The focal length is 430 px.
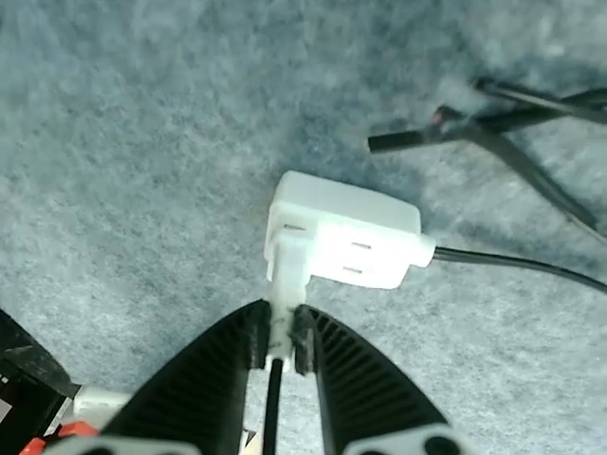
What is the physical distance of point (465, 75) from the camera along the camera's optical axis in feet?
0.386

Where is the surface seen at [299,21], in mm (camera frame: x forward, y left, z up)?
(116, 4, 56)

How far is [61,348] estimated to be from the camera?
227 millimetres

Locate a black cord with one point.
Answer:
(512, 261)

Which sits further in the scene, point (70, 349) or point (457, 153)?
point (70, 349)

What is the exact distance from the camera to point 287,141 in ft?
0.452

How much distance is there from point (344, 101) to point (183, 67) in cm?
4.9

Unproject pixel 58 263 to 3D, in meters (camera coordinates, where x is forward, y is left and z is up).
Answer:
(0.190, 0.113, -0.016)

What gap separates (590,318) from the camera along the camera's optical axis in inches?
6.51

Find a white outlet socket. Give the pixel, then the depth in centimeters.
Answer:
(365,238), 13.4 centimeters

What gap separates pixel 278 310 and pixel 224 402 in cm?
3.6

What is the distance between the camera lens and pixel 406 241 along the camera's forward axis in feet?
0.436

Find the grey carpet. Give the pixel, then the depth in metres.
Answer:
(143, 114), 0.139 metres

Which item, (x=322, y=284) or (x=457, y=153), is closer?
(x=457, y=153)

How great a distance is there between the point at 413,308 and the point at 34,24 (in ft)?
0.535

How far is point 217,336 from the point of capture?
0.106 meters

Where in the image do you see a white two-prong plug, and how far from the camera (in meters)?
(285, 270), 0.126 meters

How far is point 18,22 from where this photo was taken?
12.7 cm

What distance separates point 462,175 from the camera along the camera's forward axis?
0.137 metres

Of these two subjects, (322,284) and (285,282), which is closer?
(285,282)

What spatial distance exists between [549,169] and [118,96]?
137 millimetres
